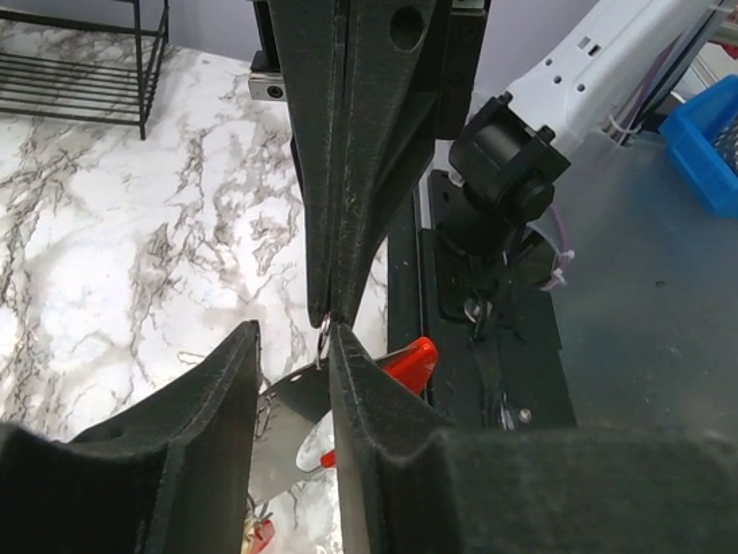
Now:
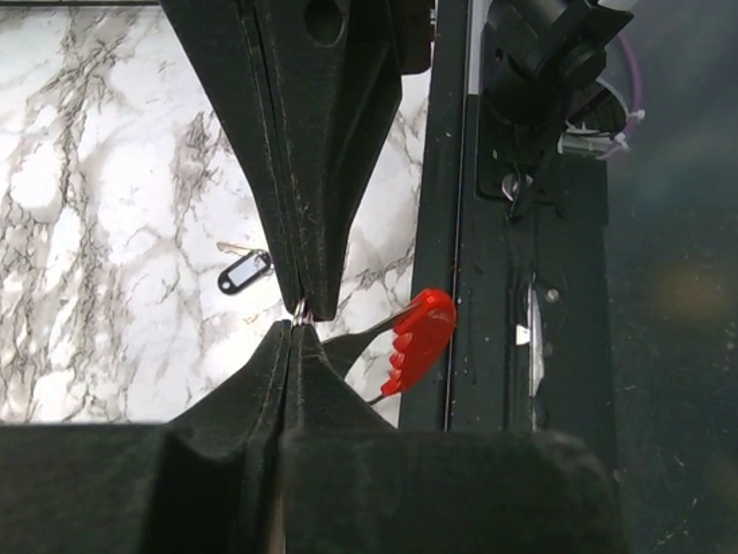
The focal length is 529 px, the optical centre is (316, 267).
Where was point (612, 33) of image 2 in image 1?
[554, 175]
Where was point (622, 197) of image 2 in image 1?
[569, 324]
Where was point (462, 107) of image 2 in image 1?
[415, 240]
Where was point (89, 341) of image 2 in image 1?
hidden
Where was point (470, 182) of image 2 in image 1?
[433, 305]
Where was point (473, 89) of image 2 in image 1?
[426, 225]
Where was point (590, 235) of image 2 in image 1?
[548, 357]
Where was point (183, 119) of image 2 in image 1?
[146, 228]
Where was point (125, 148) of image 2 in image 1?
[80, 251]
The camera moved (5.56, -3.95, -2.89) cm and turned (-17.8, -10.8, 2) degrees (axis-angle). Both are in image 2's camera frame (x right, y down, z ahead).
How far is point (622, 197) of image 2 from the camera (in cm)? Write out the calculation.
Same point in image 1: (569, 324)
Lens distortion: small
Without the rotation = (569, 324) rotated by (17.8, 10.8, -2) degrees = (712, 142)
Parallax in x = 712 - 622 = 90 px
Pixels from centre = 712 - 316 = 396 px
Depth = (focal length * move right - pixels from centre * move ahead) / parallax = (529 * 5.56 - 396 * (-2.89)) / 90 = (2941.24 - (-1144.44)) / 90 = 4085.68 / 90 = 45.4 cm
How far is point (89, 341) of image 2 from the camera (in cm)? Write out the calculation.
Same point in image 1: hidden, so can't triangulate
Depth by eye ~ 40.9 cm
